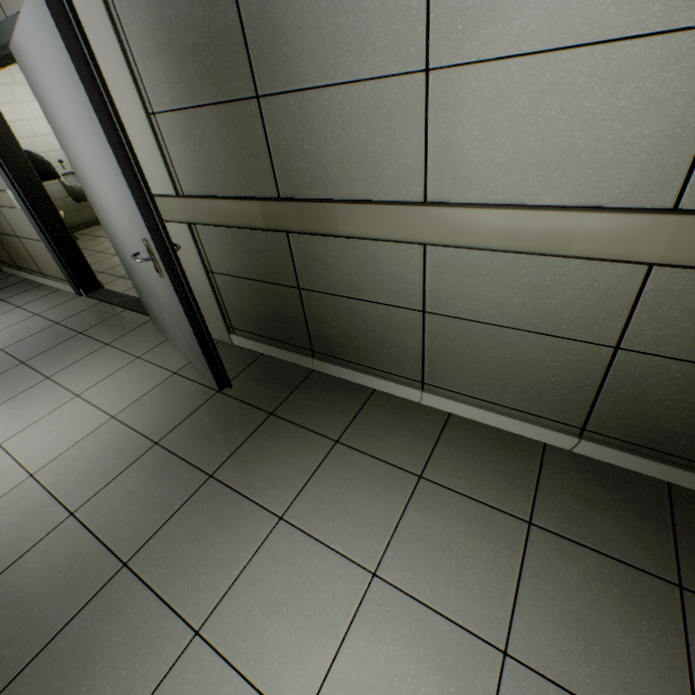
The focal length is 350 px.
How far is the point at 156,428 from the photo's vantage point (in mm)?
2230

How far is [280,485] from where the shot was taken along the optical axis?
1.79m

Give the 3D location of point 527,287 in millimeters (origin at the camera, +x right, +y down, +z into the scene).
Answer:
(750, -252, 1450)

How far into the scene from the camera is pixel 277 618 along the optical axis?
133cm

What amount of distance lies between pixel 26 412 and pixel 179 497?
165cm

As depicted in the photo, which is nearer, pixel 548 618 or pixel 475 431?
pixel 548 618

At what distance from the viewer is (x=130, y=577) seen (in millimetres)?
1516

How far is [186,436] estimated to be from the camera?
2.15 m

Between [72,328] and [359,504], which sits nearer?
[359,504]

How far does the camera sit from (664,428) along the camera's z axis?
1.48 metres

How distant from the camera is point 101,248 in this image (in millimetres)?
5754

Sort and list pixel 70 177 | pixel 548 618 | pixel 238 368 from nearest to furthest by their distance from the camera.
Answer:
1. pixel 548 618
2. pixel 238 368
3. pixel 70 177

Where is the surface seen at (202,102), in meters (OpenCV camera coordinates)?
(-0.74, -1.25, 1.78)

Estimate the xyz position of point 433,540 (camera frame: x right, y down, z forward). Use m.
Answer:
(0.37, 0.83, 1.50)

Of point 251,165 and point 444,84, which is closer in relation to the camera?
point 444,84

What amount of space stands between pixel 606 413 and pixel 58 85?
9.97 ft

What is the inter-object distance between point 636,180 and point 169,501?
236 cm

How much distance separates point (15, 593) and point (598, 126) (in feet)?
9.40

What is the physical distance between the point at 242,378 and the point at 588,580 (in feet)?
7.16

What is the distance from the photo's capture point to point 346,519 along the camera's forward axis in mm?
1612

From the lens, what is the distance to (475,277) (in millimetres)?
1543

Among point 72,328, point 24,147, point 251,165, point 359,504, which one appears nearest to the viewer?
point 359,504

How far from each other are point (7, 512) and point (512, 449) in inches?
106
